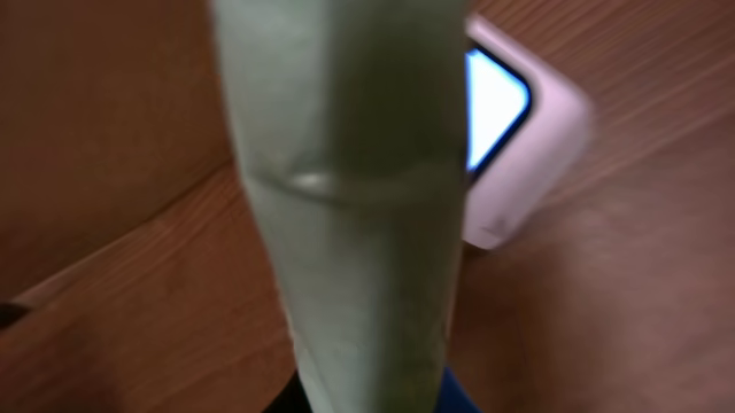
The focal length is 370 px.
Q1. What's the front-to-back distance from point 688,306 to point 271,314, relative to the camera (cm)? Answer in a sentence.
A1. The distance from the camera to point 271,314 exceeds that to point 688,306 by 11.3 centimeters.

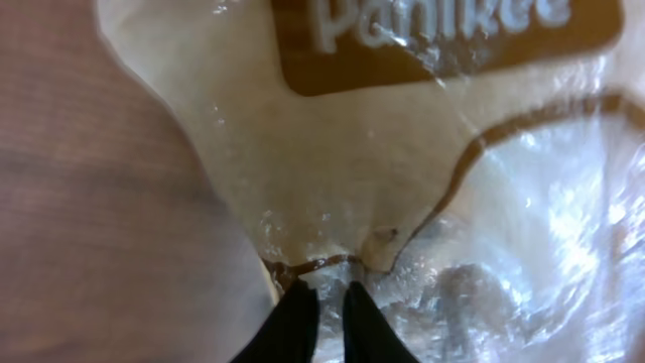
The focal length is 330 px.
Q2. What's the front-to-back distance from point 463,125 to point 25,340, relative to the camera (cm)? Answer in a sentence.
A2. The distance from the camera to point 25,340 exceeds that to point 463,125 by 4.4 centimeters.

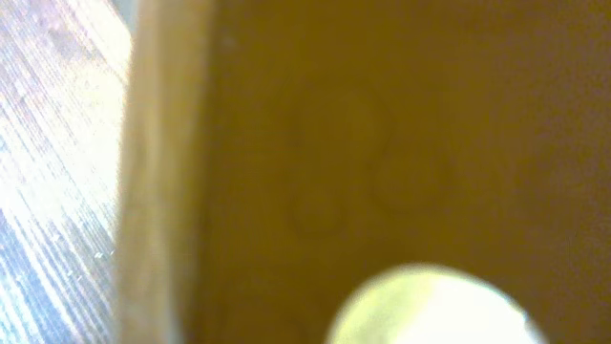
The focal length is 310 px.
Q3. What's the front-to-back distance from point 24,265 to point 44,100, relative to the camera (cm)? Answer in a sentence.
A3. The distance from the camera to point 44,100 exceeds that to point 24,265 by 5.8 centimeters.

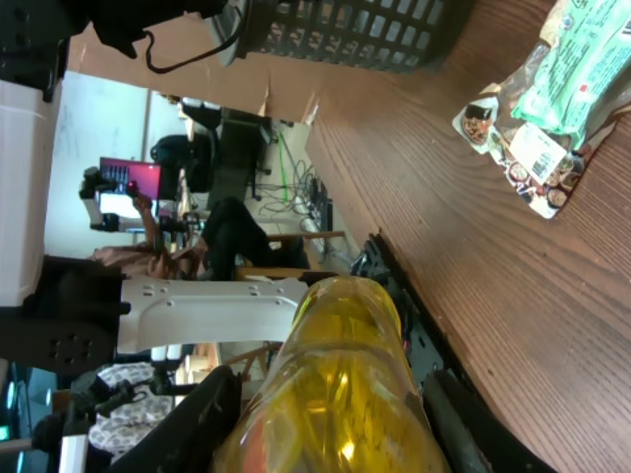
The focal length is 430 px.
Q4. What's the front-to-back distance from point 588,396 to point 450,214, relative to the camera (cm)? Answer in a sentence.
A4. The distance from the camera to point 450,214 exceeds that to point 588,396 by 17.6 centimeters.

